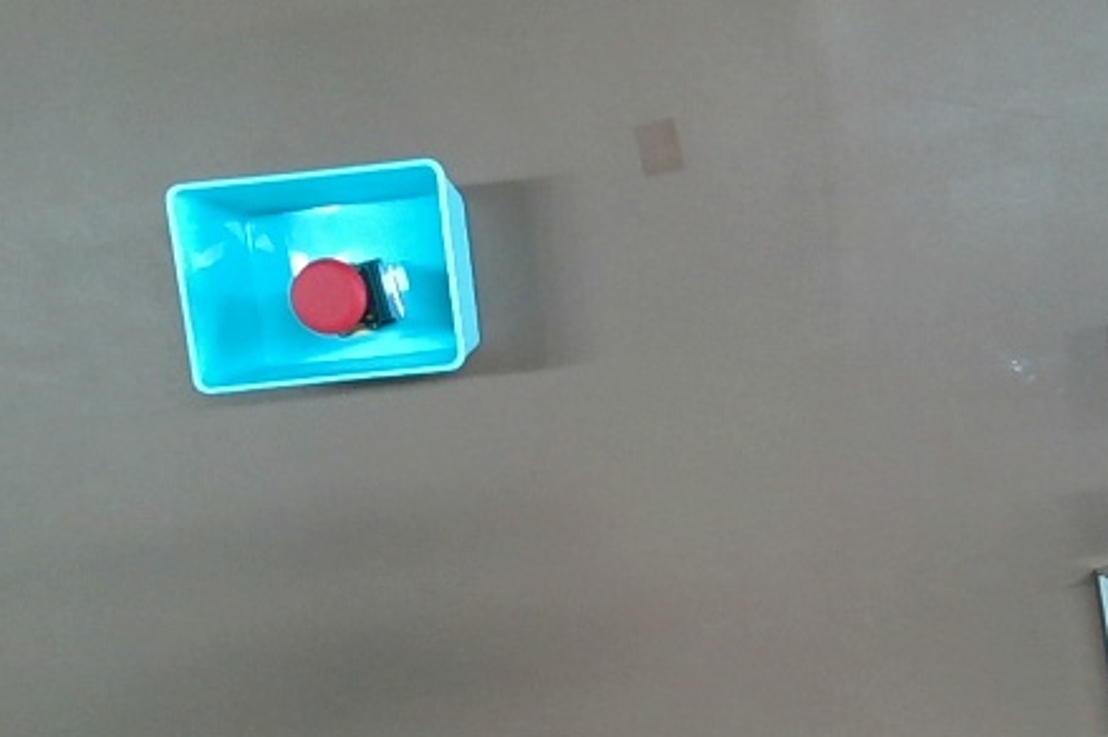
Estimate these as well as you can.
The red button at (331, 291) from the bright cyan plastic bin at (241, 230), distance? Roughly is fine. Straight line: 10 cm.
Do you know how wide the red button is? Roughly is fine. Looks like 4 cm.
